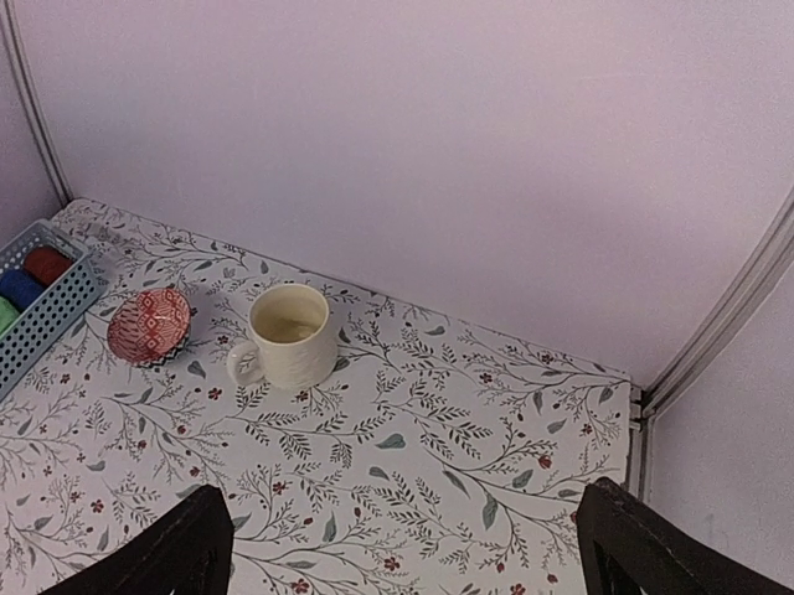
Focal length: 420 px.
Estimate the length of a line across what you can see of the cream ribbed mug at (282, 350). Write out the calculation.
Physical size ≈ 11.6 cm
Edge pixels: (282, 285), (282, 387)
Apparent size = 387 − 285 = 102 px
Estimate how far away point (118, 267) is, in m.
0.594
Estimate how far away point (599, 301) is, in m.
0.465
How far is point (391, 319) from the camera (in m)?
0.563
